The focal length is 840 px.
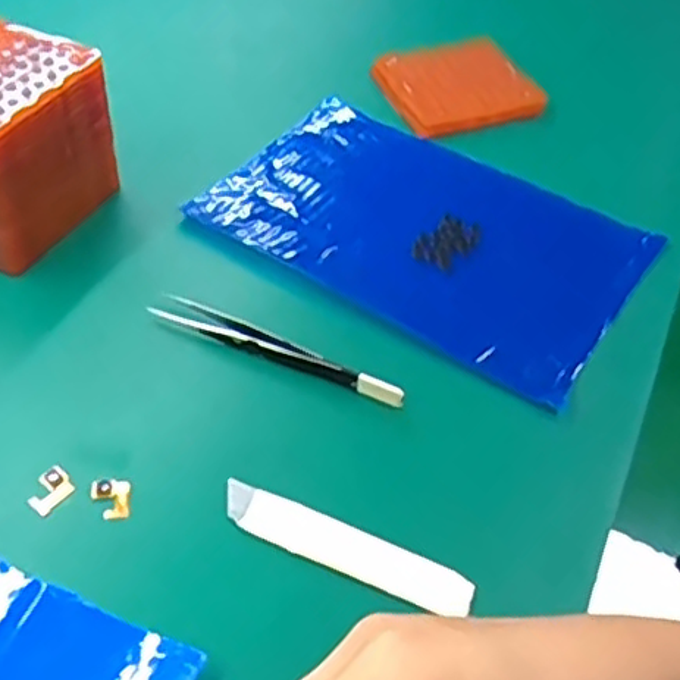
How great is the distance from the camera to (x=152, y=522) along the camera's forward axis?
0.330 metres

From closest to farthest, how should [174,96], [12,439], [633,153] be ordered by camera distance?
1. [12,439]
2. [174,96]
3. [633,153]

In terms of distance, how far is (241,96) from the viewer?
0.569m

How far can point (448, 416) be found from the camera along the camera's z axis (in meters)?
0.374

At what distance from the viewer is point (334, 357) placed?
1.253ft

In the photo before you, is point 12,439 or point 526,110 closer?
point 12,439

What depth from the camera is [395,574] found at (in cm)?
31.8

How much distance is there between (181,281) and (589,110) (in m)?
1.133

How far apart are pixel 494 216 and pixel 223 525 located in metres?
0.232

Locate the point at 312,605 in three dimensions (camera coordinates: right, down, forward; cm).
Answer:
(-1.0, 9.8, 30.9)

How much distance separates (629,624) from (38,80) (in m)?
0.340

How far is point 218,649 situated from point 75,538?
72mm

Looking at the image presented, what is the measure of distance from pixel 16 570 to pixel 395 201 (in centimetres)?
27.2

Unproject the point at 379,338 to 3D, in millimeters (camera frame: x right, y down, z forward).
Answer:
(19, -1, 394)

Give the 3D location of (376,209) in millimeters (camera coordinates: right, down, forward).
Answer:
(20, -73, 465)

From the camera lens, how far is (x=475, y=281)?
1.422 ft

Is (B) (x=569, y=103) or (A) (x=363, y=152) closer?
(A) (x=363, y=152)

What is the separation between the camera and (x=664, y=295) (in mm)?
416

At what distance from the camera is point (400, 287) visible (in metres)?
0.424

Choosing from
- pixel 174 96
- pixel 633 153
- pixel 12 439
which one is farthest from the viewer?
pixel 633 153

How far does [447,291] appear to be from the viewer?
42.4 cm

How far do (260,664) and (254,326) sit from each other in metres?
0.154
